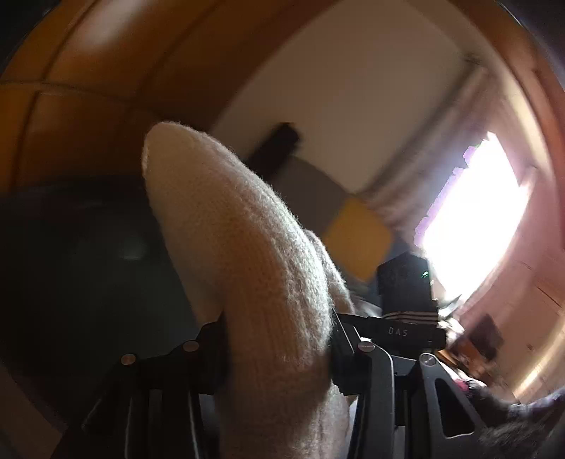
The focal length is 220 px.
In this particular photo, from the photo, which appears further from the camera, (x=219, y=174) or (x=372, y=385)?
(x=219, y=174)

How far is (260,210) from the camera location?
0.099m

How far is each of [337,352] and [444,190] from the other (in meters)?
1.508

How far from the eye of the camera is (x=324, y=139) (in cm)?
114.9

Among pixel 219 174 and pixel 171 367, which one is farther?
pixel 219 174

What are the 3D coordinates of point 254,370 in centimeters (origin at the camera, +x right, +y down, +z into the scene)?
(-0.9, 5.0, 7.6)

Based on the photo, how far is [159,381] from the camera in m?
0.063

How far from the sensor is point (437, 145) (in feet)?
3.409

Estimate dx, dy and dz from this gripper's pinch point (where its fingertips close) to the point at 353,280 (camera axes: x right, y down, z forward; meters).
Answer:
(0.422, 0.163, 1.025)

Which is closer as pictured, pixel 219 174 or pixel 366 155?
pixel 219 174

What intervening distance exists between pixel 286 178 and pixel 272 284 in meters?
1.127

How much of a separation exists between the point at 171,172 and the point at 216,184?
28 mm

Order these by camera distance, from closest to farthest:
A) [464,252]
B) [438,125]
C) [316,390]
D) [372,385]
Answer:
1. [372,385]
2. [316,390]
3. [438,125]
4. [464,252]

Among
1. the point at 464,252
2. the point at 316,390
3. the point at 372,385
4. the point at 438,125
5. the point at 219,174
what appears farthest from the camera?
the point at 464,252

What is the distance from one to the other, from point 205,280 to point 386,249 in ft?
4.299

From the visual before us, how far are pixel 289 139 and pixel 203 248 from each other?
3.986 ft

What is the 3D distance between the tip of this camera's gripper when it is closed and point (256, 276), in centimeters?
4.9

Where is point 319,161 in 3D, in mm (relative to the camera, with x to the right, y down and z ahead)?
(246, -491, 1195)

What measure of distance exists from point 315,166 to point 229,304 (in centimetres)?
123.9

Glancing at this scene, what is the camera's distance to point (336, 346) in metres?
0.086

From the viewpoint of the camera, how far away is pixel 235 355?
81 millimetres

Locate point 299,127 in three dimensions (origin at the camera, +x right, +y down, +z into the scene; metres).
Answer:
(0.129, -0.683, 1.129)

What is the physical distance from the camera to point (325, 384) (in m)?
0.082

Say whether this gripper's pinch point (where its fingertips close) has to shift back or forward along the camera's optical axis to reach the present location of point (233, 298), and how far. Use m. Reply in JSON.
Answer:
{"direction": "back", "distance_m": 0.041}

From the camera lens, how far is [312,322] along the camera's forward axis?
8.9 centimetres

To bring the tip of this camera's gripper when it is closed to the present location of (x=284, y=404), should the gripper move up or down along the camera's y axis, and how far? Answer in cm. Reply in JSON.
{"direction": "down", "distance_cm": 3.0}

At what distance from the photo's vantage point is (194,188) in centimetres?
9.7
